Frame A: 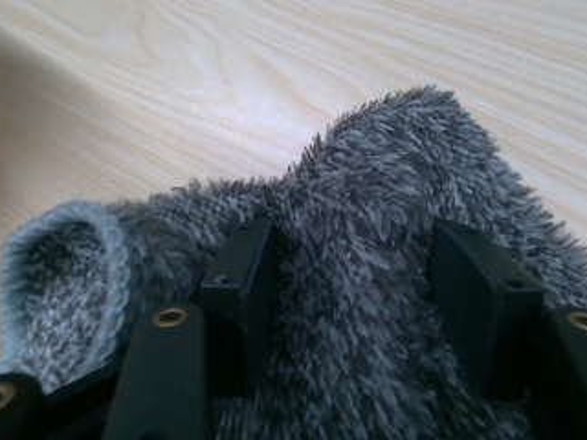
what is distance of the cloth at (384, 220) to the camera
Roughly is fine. 9 cm or so.
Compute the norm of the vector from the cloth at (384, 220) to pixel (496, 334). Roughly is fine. Somewhere around 3 cm.
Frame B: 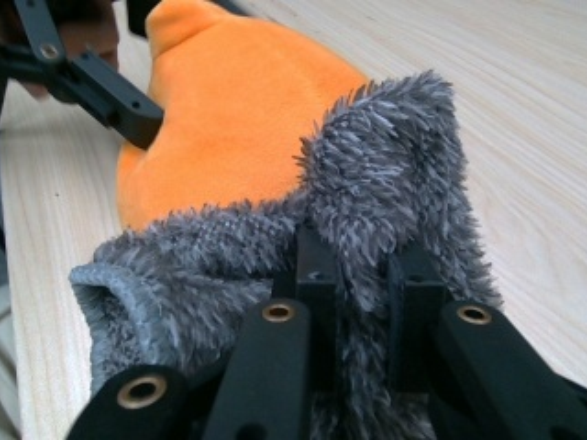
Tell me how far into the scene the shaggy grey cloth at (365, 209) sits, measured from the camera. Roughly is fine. The shaggy grey cloth at (365, 209) sits about 9 cm away.
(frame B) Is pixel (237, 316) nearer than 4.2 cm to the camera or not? No
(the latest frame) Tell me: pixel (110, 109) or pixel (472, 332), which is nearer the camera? That's pixel (472, 332).
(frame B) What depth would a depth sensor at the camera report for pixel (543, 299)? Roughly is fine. The camera is 18 cm from pixel (543, 299).
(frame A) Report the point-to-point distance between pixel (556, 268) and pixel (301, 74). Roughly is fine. I get 11 cm.
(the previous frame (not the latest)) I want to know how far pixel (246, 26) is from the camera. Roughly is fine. I'd estimate 17 cm.
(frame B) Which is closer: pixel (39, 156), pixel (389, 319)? Pixel (389, 319), by the look of it.
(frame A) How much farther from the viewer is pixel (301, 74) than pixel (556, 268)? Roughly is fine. by 7 cm
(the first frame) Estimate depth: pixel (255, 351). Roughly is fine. The depth is 7 cm.
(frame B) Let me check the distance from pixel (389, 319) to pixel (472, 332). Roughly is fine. Straight line: 2 cm.
